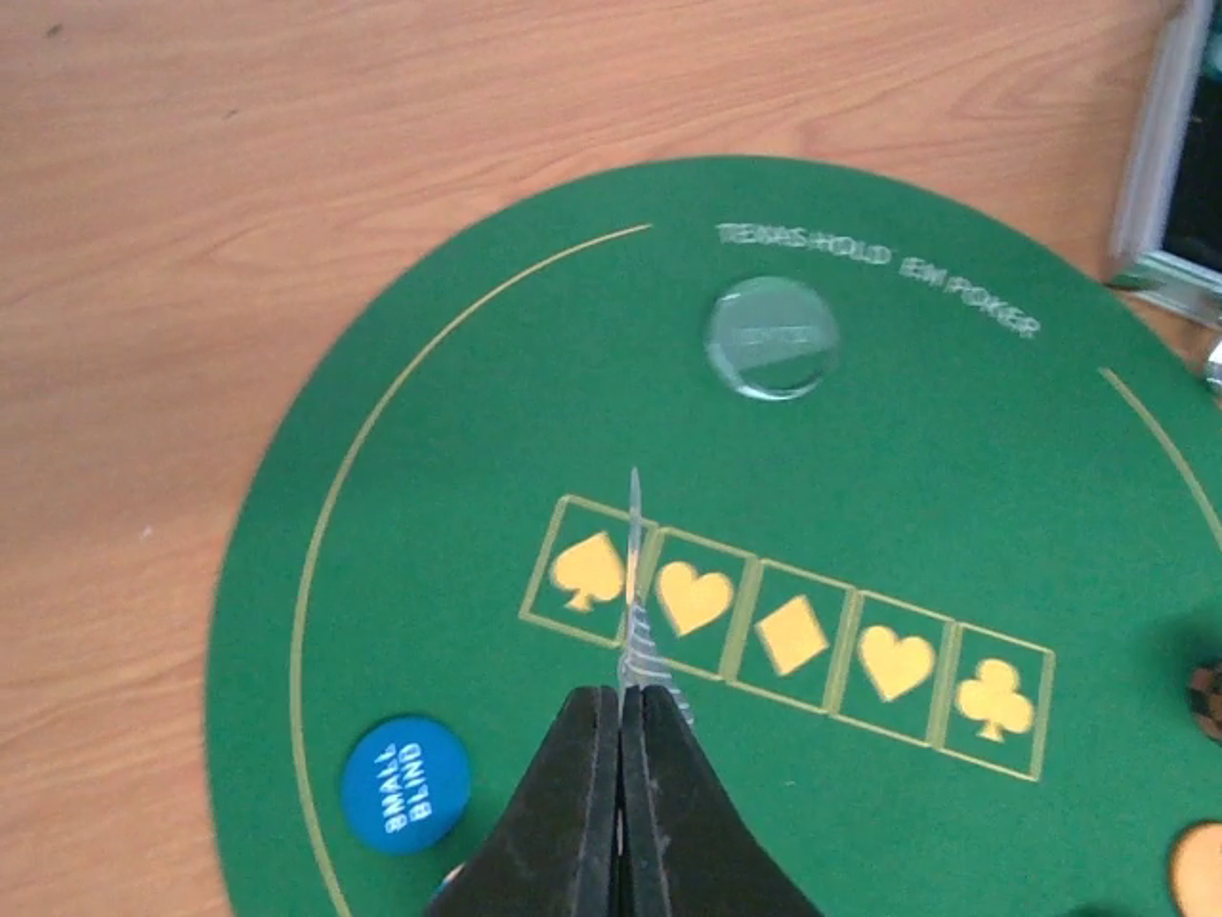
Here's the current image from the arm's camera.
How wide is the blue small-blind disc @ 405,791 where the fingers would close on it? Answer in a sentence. A grasp on the blue small-blind disc @ 405,791 requires a jaw opening of about 4.9 cm.
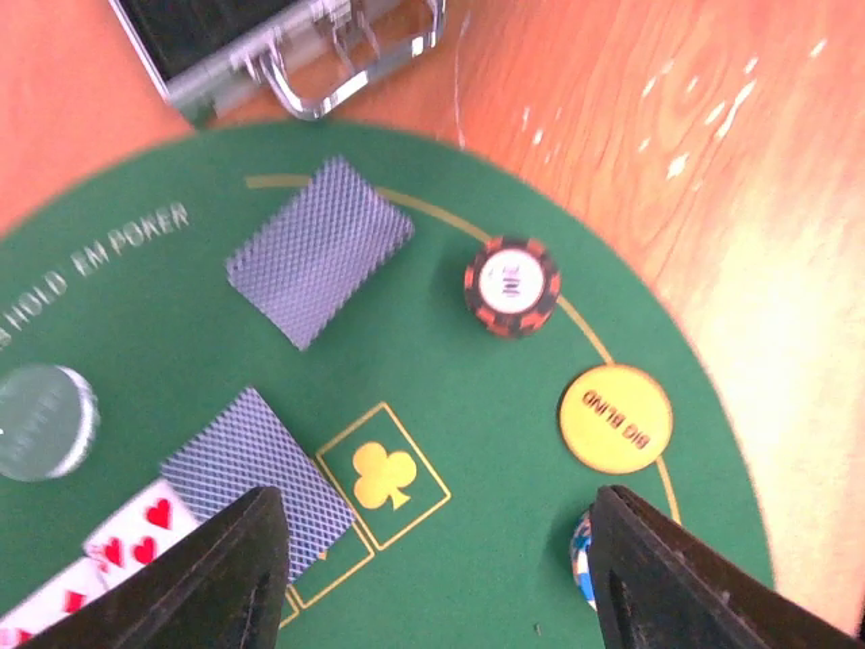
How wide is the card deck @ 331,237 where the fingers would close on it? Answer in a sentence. A grasp on the card deck @ 331,237 requires a jaw opening of about 8.4 cm.
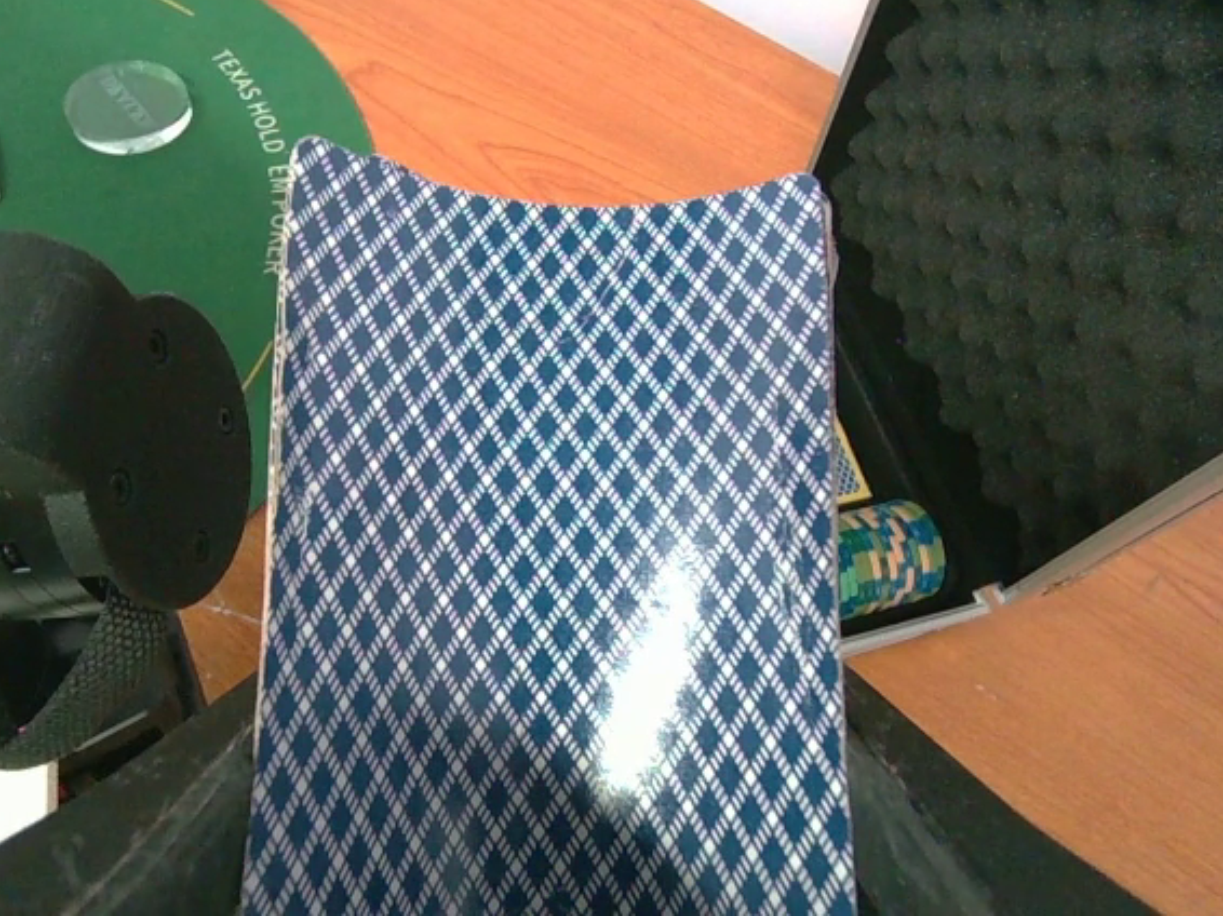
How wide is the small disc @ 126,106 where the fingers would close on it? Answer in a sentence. A grasp on the small disc @ 126,106 requires a jaw opening of about 6.2 cm.
